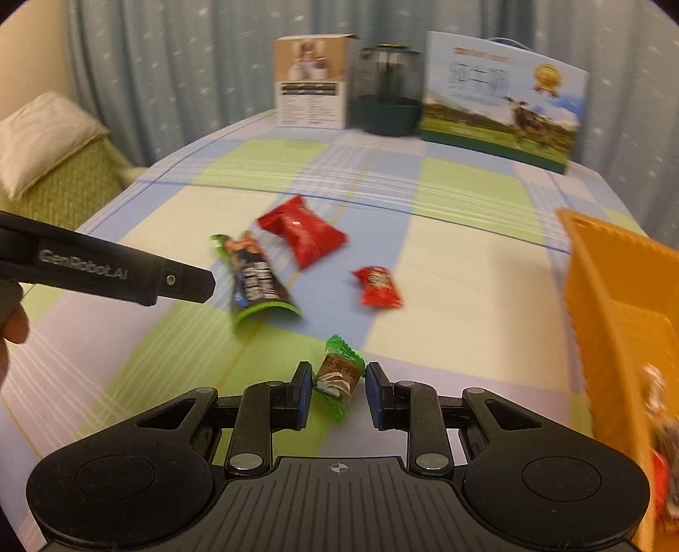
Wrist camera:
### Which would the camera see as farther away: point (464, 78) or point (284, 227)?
point (464, 78)

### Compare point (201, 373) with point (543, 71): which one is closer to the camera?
point (201, 373)

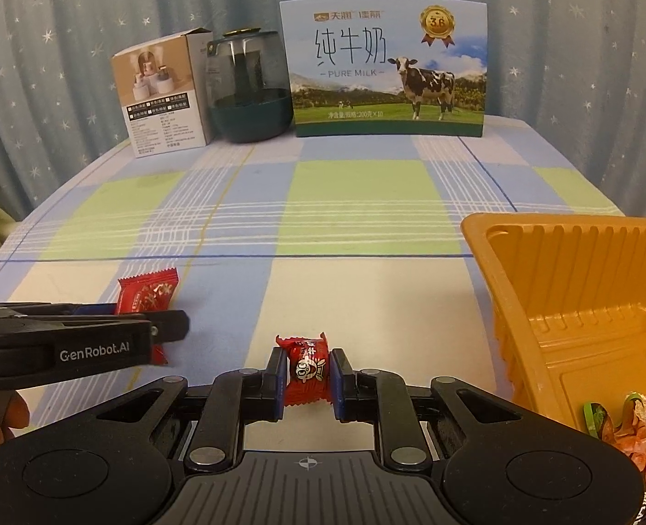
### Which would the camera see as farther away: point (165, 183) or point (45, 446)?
point (165, 183)

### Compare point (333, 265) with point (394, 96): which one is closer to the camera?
point (333, 265)

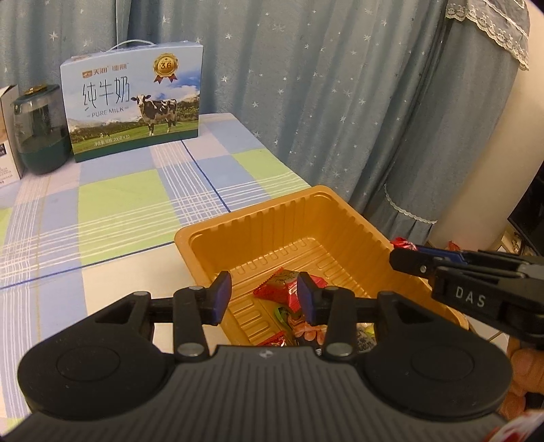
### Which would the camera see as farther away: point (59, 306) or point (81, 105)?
point (81, 105)

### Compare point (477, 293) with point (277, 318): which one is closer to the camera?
point (477, 293)

